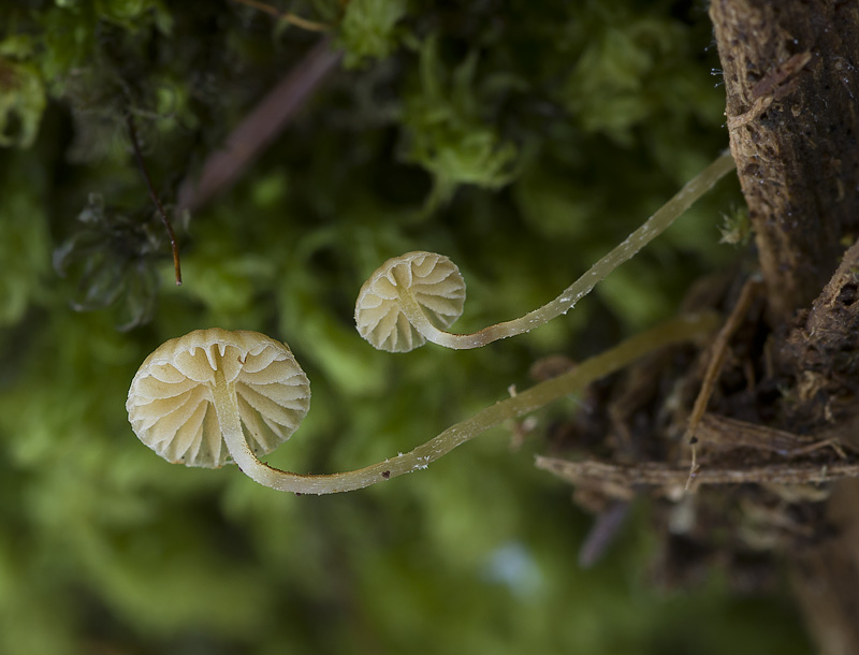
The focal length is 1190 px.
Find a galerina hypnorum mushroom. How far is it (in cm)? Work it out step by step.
Position in the image: (272, 405)
Opposite edges: (130, 413), (714, 323)
Apparent size = √((714 - 130)² + (413 - 323)²) = 591 px
Real size ≈ 2.8 cm
Depth = focal length · real size / apparent size = 1190 · 2.8 / 591 = 5.6 cm
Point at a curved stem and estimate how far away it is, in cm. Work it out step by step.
Position in the image: (459, 430)
Opposite edges: (244, 472), (716, 322)
Apparent size = √((716 - 244)² + (472 - 322)²) = 495 px
Real size ≈ 2.4 cm
Depth = focal length · real size / apparent size = 1190 · 2.4 / 495 = 5.8 cm
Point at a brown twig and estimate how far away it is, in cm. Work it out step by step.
Position in the image: (716, 367)
Opposite edges: (686, 488), (751, 279)
Apparent size = √((751 - 686)² + (488 - 279)²) = 219 px
Real size ≈ 1.2 cm
Depth = focal length · real size / apparent size = 1190 · 1.2 / 219 = 6.5 cm
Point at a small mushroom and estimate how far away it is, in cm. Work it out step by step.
Position in the image: (439, 285)
Opposite edges: (359, 330), (732, 169)
Apparent size = √((732 - 359)² + (330 - 169)²) = 406 px
Real size ≈ 2.0 cm
Depth = focal length · real size / apparent size = 1190 · 2.0 / 406 = 5.9 cm
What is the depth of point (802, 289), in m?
0.060
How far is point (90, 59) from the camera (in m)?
0.065
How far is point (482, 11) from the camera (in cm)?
6.9
